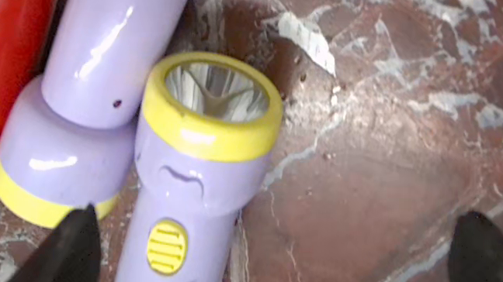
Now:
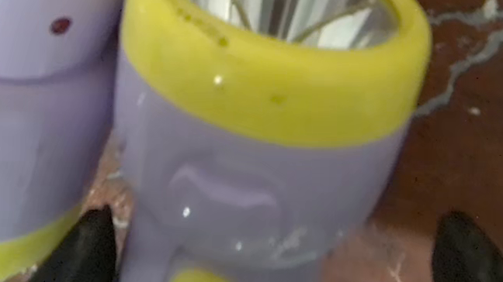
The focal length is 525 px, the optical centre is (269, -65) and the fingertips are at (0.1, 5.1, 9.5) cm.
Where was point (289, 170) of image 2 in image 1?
[209, 171]
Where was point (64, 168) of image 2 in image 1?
[112, 172]
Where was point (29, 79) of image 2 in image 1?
[100, 128]
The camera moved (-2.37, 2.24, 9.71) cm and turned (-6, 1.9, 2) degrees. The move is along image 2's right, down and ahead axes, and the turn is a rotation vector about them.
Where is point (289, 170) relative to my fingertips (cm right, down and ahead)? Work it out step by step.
Same point in image 1: (209, 171)
Lens distortion: small
Corrected for the turn = (209, 171) rotated by (6, -1.9, -2) degrees = (201, 111)
Shift in x = 201 - 289 = -88 px
Pixels from centre = 201 - 269 = -68 px
Depth = (focal length × move right - pixels from centre × move ahead) / shift = (525 × (-2.37) - (-68) × 9.71) / (-88) = (-1244.25 - (-660.28)) / (-88) = -583.97 / (-88) = 6.6 cm
Right of the camera ≈ 0.3 cm
Down from the camera ≈ 2.8 cm
Offset = (right, down, depth) - fingertips = (0.3, 2.8, 6.6) - (0.1, 5.1, 9.5) = (0.2, -2.3, -2.9) cm
Between the fingers? no
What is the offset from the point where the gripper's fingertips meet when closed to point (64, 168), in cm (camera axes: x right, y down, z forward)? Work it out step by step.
Same point in image 1: (112, 172)
Lens distortion: small, but non-square pixels can throw off triangulation
Estimated depth ≈ 8.6 cm
Right of the camera ≈ -3.3 cm
Down from the camera ≈ 3.6 cm
Offset = (right, down, depth) - fingertips = (-3.3, 3.6, 8.6) - (0.1, 5.1, 9.5) = (-3.4, -1.5, -0.9) cm
Between the fingers? maybe
